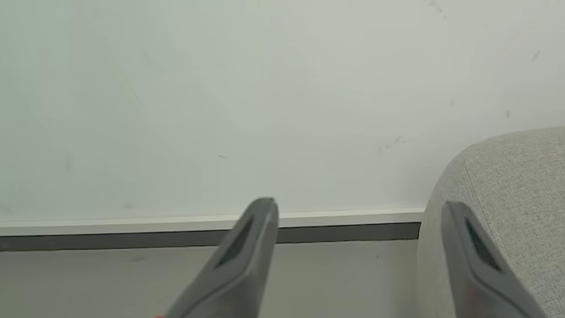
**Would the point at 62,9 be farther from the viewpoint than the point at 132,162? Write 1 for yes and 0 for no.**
0

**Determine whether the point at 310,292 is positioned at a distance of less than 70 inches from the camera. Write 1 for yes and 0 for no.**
1

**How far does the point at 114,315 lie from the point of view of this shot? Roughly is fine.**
About 30 inches.

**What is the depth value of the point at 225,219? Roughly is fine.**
The camera is 32 inches from the point at 225,219.

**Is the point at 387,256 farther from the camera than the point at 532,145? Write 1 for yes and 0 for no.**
1

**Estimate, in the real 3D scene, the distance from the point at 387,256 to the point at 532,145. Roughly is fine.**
About 17 inches.

